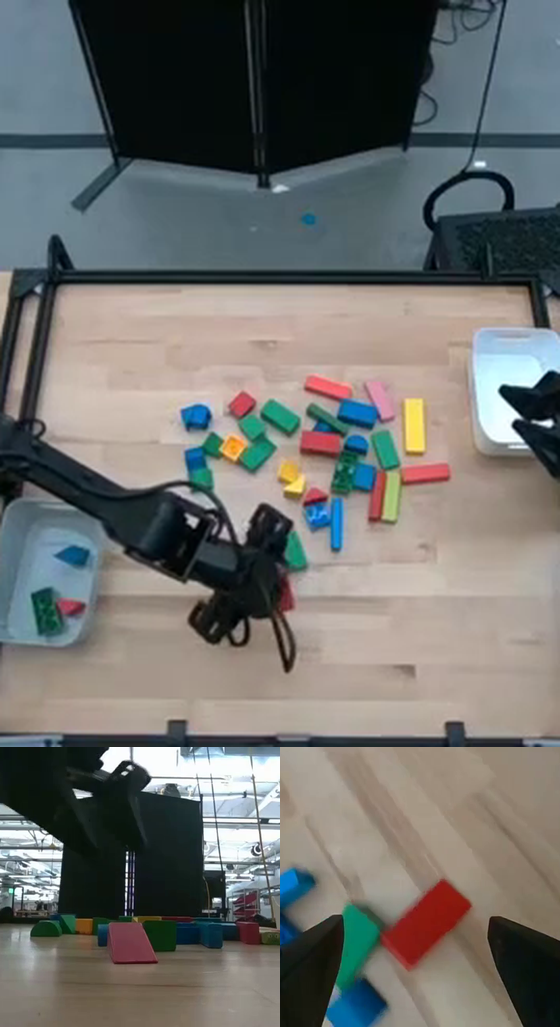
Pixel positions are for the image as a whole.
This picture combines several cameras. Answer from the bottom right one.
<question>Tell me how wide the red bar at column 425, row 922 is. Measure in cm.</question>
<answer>2.7 centimetres</answer>
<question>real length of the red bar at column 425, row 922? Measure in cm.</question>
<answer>5.9 centimetres</answer>
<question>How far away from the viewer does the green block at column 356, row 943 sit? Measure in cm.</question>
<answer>17.6 centimetres</answer>
